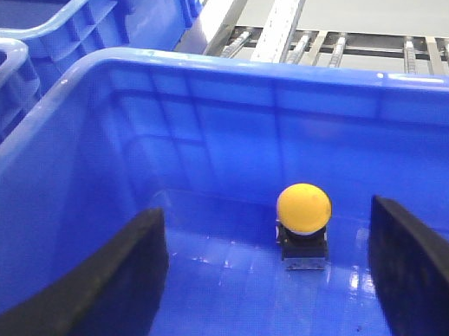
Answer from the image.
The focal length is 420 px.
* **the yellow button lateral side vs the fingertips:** right
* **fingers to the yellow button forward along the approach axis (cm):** 15.3
